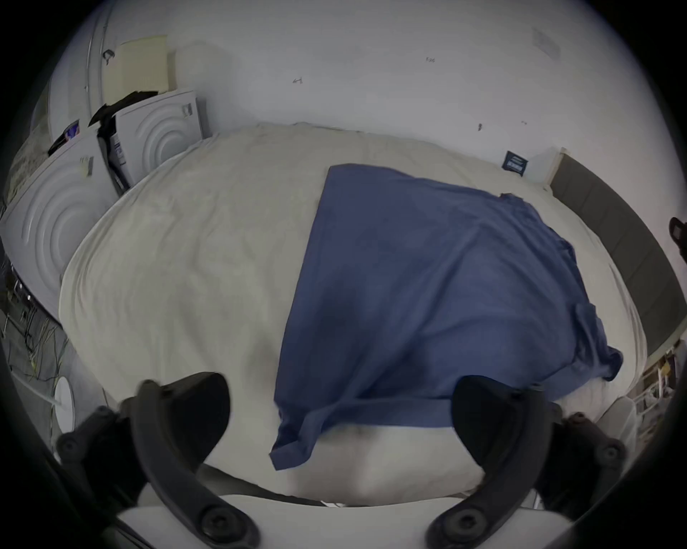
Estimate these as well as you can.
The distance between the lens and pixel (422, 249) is 268 mm.
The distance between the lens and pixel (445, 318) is 201 mm.
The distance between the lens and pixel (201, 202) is 316 mm.
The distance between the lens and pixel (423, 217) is 318 mm.
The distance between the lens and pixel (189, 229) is 267 mm.
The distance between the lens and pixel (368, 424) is 136 mm.
